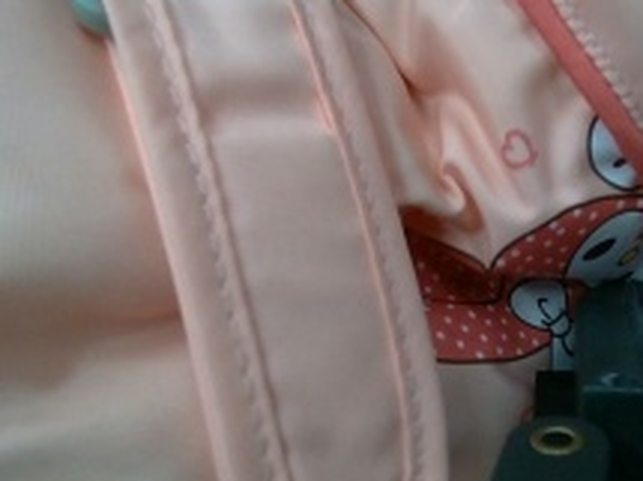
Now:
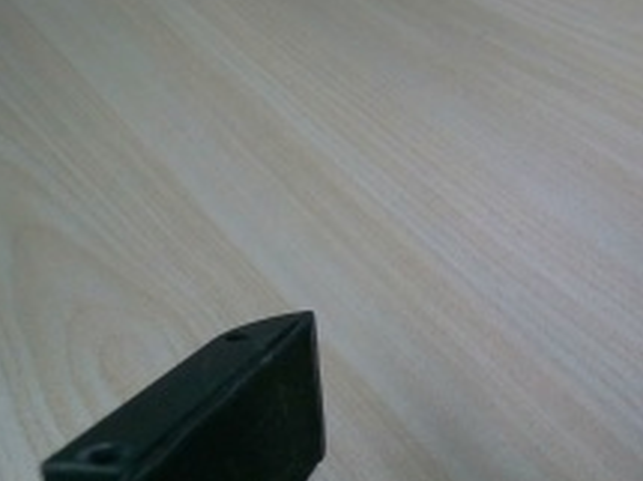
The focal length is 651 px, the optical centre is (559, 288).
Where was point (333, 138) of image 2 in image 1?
hidden
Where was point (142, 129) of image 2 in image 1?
hidden
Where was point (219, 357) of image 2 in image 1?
on the gripper
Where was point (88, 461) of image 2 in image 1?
on the gripper
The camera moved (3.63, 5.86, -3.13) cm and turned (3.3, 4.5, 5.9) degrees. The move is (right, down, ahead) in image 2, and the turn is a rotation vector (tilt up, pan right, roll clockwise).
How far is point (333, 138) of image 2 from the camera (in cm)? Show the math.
Same point in image 1: hidden, so can't triangulate
Depth ≈ 17.7 cm
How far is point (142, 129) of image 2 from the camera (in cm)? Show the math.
Same point in image 1: hidden, so can't triangulate
Depth ≈ 18.7 cm
